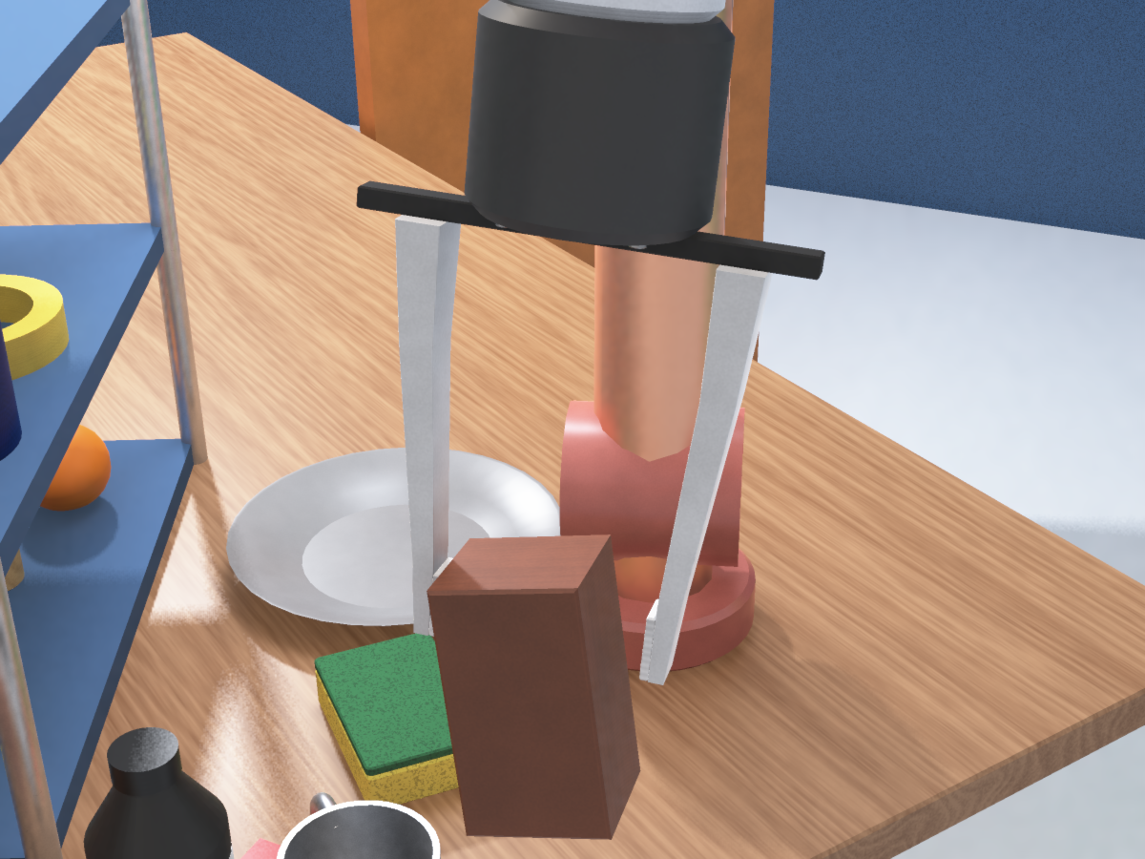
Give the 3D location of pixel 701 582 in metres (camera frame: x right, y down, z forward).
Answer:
(0.079, 0.093, 1.014)

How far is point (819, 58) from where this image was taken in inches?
141.78

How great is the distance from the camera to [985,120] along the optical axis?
3.506 m

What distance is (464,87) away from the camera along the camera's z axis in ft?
6.365

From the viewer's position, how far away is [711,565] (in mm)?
995

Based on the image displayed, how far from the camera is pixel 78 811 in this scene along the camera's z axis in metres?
0.898

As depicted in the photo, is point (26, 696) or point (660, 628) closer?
point (660, 628)

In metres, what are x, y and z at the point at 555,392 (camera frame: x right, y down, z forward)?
(-0.013, -0.029, 1.327)

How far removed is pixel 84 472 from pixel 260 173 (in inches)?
29.12

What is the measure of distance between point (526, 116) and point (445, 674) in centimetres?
15.7

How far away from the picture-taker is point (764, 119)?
2215 millimetres

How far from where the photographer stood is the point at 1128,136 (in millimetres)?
3394

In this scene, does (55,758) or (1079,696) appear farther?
(1079,696)

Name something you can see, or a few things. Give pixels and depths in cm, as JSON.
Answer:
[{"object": "plate", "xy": [360, 532], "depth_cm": 113.8}, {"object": "block", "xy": [536, 686], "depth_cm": 45.2}]

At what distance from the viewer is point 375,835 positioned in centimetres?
79.7

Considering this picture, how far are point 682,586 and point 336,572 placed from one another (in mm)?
676

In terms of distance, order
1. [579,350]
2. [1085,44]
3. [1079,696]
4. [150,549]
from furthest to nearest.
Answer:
[1085,44]
[579,350]
[150,549]
[1079,696]

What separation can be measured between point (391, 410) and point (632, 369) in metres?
0.398
